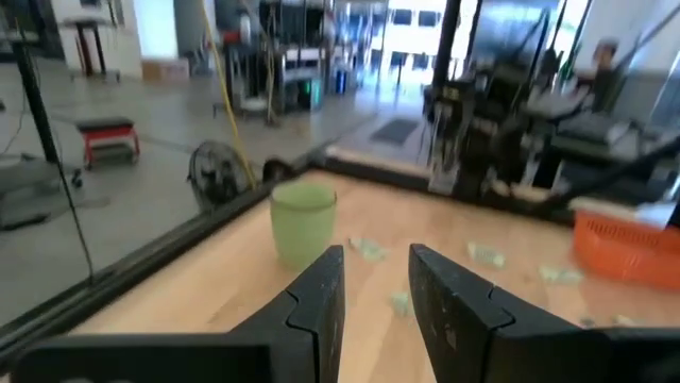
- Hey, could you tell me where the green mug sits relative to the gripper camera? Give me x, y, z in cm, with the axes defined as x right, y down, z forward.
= [-5.5, 5.1, 43.6]
